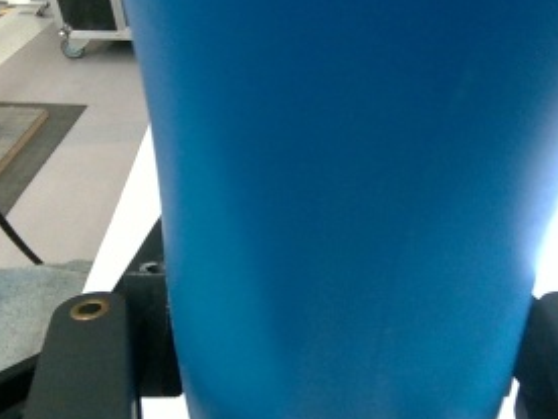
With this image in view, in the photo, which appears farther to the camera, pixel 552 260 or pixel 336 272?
pixel 552 260

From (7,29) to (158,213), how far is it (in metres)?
3.265

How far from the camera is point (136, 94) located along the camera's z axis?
2.134 metres

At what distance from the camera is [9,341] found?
27.4cm

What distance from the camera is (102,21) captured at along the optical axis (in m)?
2.667

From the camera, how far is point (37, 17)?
2968 mm

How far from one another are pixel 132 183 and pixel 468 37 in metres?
0.241

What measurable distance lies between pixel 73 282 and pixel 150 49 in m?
0.301

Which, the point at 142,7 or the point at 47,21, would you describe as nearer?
the point at 142,7

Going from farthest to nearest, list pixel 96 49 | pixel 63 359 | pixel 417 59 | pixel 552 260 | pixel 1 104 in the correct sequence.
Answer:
pixel 96 49, pixel 1 104, pixel 552 260, pixel 63 359, pixel 417 59

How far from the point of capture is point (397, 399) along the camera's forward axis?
0.064 metres

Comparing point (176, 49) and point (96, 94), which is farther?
point (96, 94)

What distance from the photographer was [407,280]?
0.054 metres

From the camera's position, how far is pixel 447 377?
6.4cm

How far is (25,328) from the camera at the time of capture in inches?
10.99

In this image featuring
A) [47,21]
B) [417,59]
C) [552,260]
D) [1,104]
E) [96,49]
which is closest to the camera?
[417,59]

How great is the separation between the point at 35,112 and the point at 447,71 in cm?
226.4

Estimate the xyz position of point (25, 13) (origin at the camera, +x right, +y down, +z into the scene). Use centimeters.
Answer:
(-179.6, -138.8, 302.1)

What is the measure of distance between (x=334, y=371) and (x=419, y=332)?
0.50 inches

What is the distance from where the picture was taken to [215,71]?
44mm

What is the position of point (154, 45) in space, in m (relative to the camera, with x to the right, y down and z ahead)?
(-0.013, -0.018, 0.047)

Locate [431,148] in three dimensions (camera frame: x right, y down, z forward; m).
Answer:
(0.016, -0.006, 0.046)

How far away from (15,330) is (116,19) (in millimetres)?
2820
